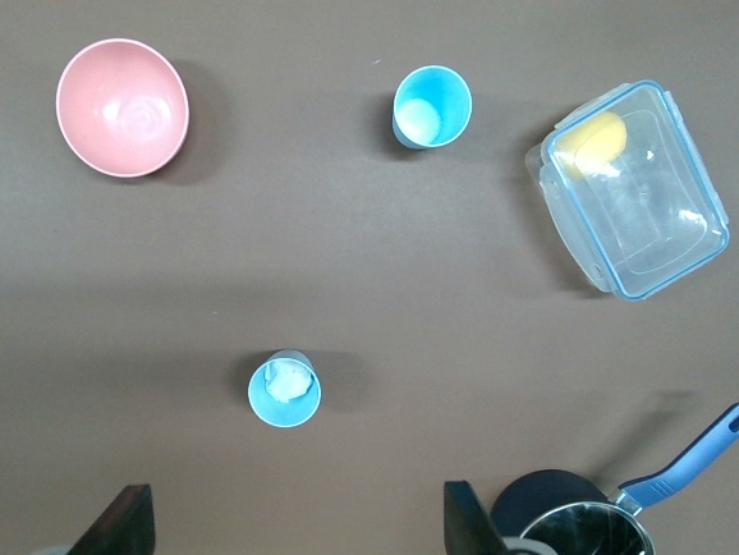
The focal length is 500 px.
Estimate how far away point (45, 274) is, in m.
0.578
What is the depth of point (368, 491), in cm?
63.1
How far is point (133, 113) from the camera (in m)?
0.545
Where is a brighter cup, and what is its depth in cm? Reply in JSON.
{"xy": [434, 99], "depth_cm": 54.6}
